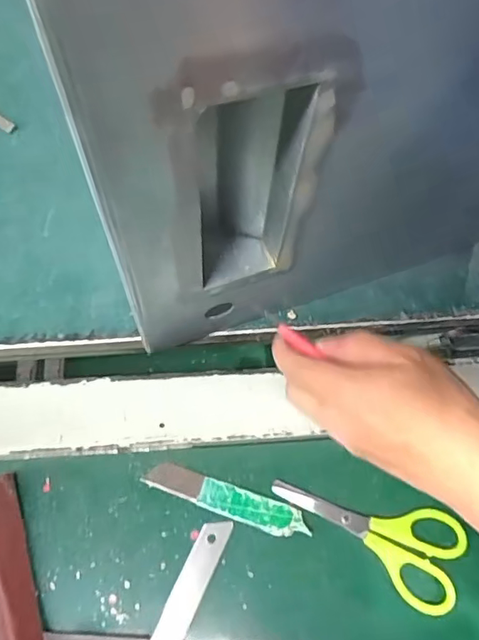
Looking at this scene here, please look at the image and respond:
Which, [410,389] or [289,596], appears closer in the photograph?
[410,389]

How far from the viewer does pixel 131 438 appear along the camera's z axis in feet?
1.148

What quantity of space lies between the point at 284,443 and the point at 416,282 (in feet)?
0.601

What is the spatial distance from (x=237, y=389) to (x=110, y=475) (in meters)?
0.103

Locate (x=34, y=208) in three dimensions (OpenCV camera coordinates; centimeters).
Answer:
(-17.4, -9.6, 43.3)

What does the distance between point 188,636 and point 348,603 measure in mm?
100

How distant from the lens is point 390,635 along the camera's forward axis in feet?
1.029

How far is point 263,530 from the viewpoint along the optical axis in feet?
1.098

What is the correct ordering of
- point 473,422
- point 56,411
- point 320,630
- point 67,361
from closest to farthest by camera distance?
point 473,422 < point 320,630 < point 56,411 < point 67,361

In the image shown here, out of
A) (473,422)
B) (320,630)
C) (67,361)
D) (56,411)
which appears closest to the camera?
(473,422)

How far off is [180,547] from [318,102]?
0.278m

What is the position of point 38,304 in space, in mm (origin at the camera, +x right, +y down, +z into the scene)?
(-156, -13, 401)

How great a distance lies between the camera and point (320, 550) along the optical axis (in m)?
0.331

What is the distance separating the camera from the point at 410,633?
12.37 inches

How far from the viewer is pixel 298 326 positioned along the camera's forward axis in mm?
405

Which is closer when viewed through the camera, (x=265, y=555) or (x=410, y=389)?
(x=410, y=389)

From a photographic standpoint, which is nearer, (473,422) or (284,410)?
(473,422)

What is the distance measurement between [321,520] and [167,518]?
10.1cm

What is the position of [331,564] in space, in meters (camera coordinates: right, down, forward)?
(0.060, 0.157, 0.328)

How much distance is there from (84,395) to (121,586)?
122mm

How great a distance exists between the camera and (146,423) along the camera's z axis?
353 millimetres

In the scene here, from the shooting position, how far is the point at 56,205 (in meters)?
0.434

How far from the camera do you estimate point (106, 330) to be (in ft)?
1.297
